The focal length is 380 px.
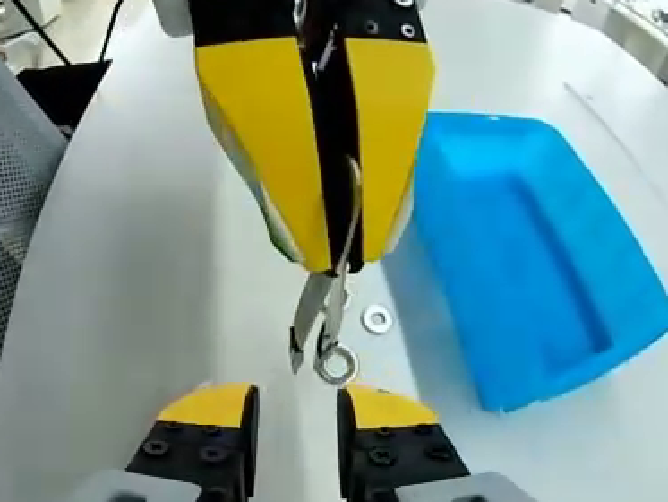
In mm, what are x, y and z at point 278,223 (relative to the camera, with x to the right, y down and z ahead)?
(-11, -5, 71)

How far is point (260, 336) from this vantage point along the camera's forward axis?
17.4 cm

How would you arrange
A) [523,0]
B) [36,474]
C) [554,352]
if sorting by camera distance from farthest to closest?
[523,0] > [554,352] > [36,474]

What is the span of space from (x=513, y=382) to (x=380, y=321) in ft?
0.240

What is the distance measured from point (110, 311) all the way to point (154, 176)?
0.324 ft

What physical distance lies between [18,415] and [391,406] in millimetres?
171

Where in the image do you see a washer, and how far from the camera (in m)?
[378,316], 0.188 m

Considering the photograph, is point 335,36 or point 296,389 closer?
point 335,36

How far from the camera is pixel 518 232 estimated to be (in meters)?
0.234

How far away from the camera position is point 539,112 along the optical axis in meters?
0.351

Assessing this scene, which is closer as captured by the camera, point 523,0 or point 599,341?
point 599,341

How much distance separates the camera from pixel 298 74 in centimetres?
6.7

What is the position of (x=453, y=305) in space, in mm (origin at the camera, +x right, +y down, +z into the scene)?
(62, 29, 189)

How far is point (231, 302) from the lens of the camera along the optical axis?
18.2 cm

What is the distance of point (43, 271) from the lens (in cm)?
17.0

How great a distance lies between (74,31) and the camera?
195.7 centimetres

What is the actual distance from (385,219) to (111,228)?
0.185 metres

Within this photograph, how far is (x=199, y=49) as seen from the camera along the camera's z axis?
0.204 feet
